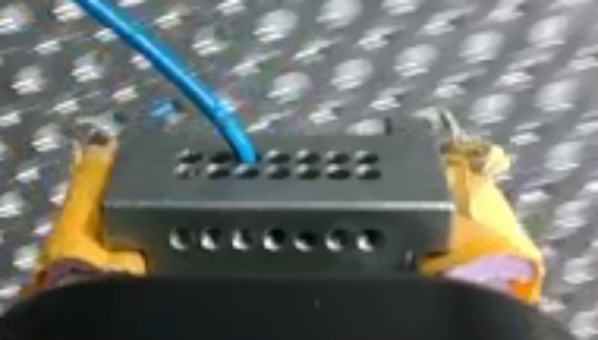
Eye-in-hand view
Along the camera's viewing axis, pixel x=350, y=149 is 127 millimeters out.
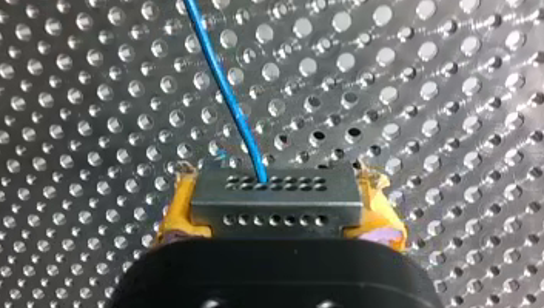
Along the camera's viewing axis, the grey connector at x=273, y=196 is 117 millimeters out.
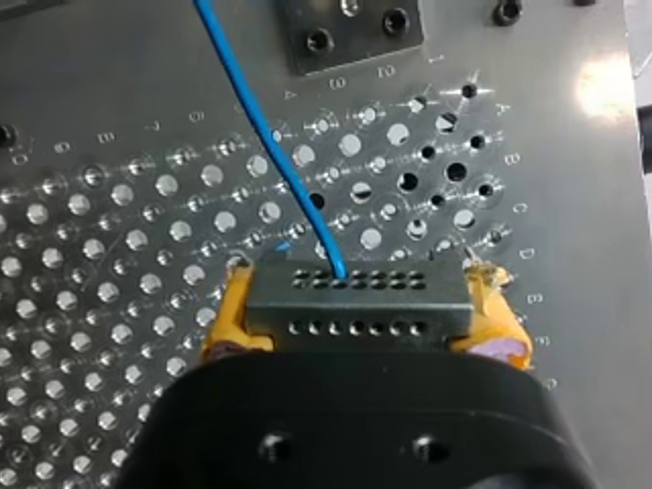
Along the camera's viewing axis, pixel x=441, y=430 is 75 millimeters out.
